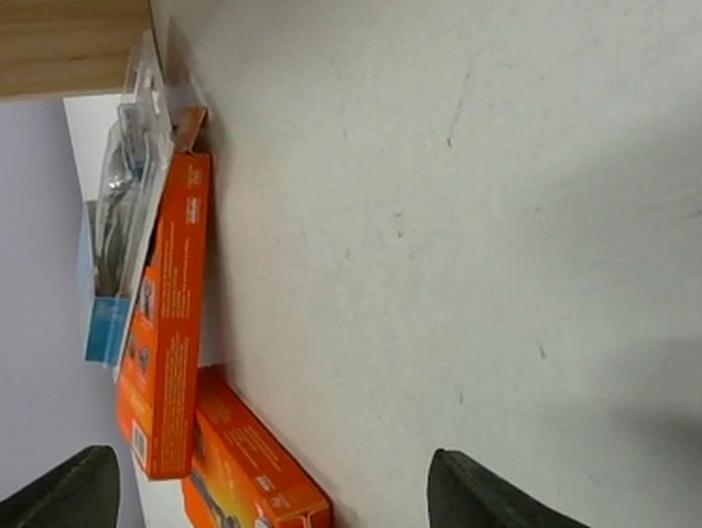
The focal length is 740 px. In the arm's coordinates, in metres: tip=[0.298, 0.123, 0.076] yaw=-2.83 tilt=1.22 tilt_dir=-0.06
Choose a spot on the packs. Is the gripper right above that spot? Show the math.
Packs: at (241, 489)
Going straight down, the gripper lands at: (541, 382)
Gap right in the image ≈ -0.141 m
Gap up in the image ≈ -0.135 m
Image right, in the arm's axes = (cos(yaw), sin(yaw)) = (cos(-2.83), sin(-2.83)) = (-0.952, -0.307)
Image up, in the arm's axes = (-sin(yaw), cos(yaw)) = (0.307, -0.952)
Move = gap right × image right + gap up × image up = -0.141 × (-0.952, -0.307) + (-0.135) × (0.307, -0.952) = (0.093, 0.172) m
Goal = tip + move = (0.298, 0.123) + (0.093, 0.172) = (0.391, 0.295) m
Length of the move = √(0.093² + 0.172²) = 0.196 m
Lined up (within 0.02 m)? 0.196 ≥ 0.02, so no
